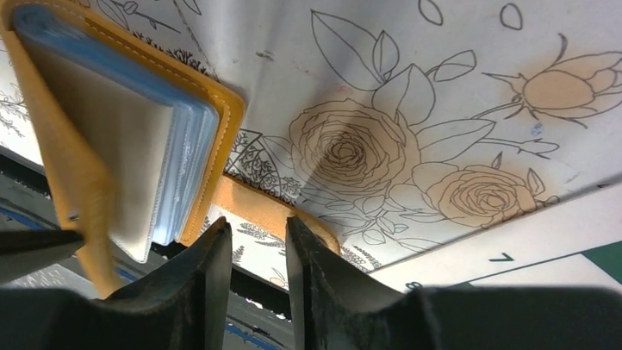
The card holder at x=136, y=120 sits 0.062 m from the gripper's fingertips.
Right now, the strap at x=239, y=199 is 0.014 m from the gripper tips.
